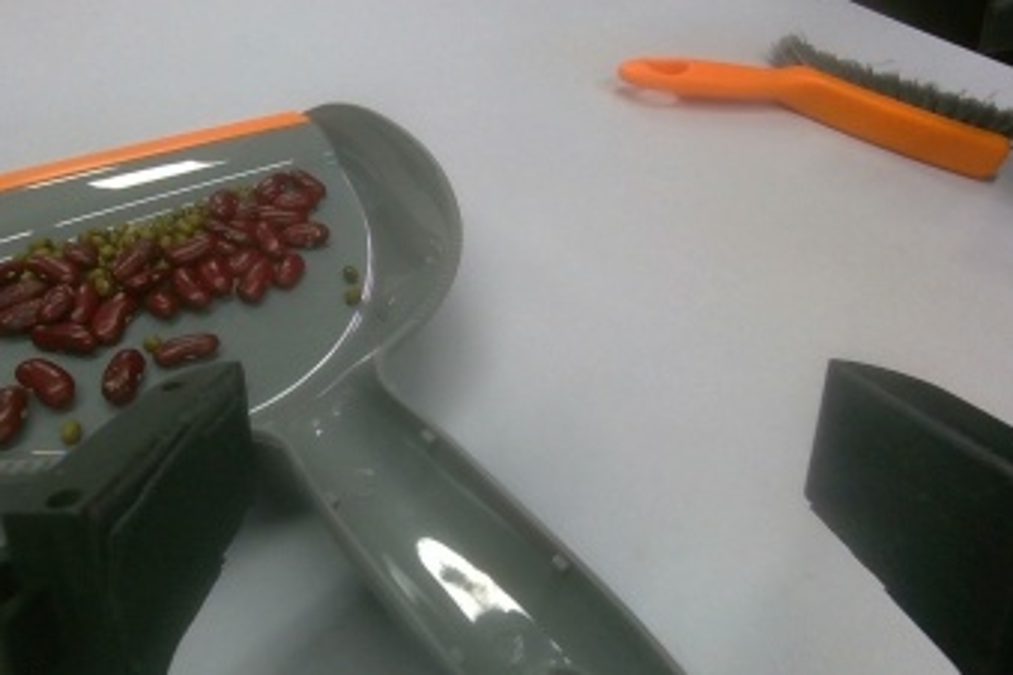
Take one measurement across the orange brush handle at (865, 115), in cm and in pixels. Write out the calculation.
True size: about 18.2 cm
Edges: (660, 59), (1008, 154)
Apparent size = sqrt((1008 - 660)^2 + (154 - 59)^2) = 361 px
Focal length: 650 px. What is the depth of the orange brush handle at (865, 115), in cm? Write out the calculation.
Distance = focal length * true size / apparent size = 650 * 18.2 / 361 = 32.8 cm
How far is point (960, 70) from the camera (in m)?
0.451
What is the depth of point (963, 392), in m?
0.216
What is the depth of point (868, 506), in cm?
7.9
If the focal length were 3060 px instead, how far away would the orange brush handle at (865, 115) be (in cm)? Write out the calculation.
Distance = focal length * true size / apparent size = 3060 * 18.2 / 361 = 154.3 cm
